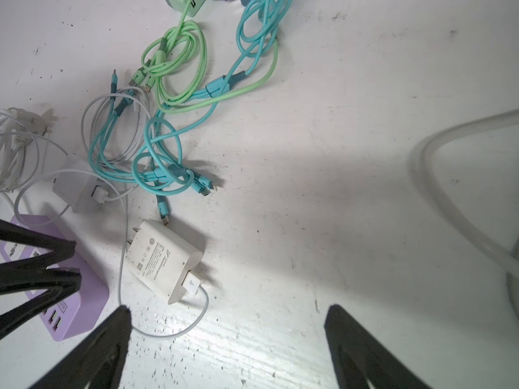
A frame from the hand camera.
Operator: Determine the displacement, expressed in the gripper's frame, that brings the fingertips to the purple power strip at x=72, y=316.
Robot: Left 14.6 centimetres, then down 10.2 centimetres, then forward 7.2 centimetres.
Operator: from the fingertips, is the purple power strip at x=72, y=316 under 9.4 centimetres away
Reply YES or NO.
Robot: NO.
